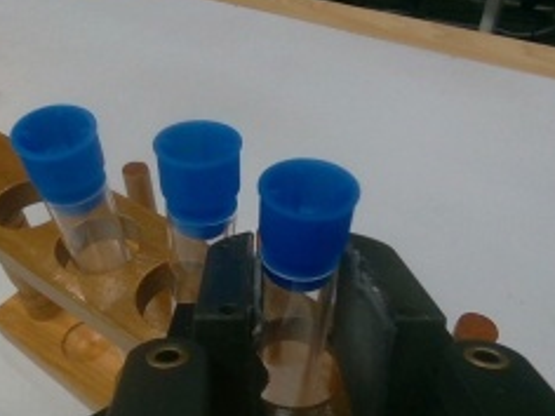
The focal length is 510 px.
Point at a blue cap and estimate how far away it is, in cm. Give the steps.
Position in the image: (196, 146)
Edges: (197, 121), (197, 236)
Apparent size = 236 - 121 = 115 px
Real size: about 1.9 cm
Depth = focal length * real size / apparent size = 510 * 1.9 / 115 = 8.4 cm
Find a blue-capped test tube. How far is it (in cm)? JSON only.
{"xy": [55, 135], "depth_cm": 10.2}
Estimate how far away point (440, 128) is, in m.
0.312
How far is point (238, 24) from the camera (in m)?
0.431
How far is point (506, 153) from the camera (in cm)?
29.2
